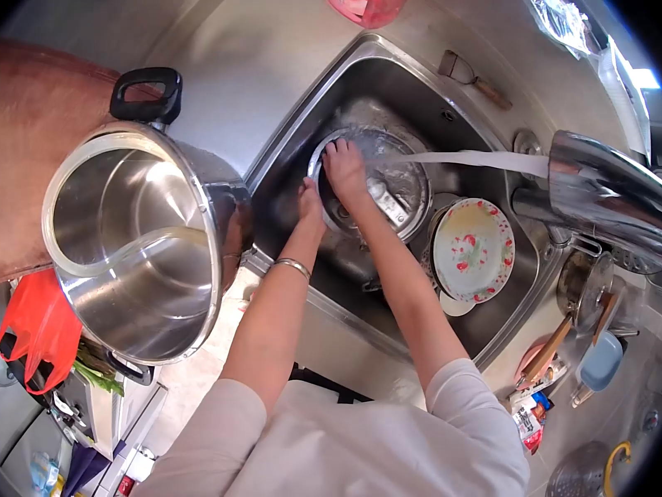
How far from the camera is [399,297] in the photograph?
34.1 cm

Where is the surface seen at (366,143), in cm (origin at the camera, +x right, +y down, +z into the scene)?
(7.7, -21.9, 49.9)

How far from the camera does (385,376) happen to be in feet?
1.39

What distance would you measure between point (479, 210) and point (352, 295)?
30.2 centimetres

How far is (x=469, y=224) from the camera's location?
0.44 meters

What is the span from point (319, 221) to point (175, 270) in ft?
0.78

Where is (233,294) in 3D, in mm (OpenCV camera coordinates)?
(-146, 68, 356)

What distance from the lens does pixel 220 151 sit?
0.995 feet

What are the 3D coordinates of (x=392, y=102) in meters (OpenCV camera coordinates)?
(0.124, -0.285, 0.427)

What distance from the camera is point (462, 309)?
0.55m

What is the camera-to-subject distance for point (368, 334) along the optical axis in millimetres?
408

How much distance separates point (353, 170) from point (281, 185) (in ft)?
0.48

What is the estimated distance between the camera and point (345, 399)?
1.407 ft

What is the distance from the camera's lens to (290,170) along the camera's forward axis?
47.8 cm

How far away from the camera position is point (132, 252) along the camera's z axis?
29.2cm
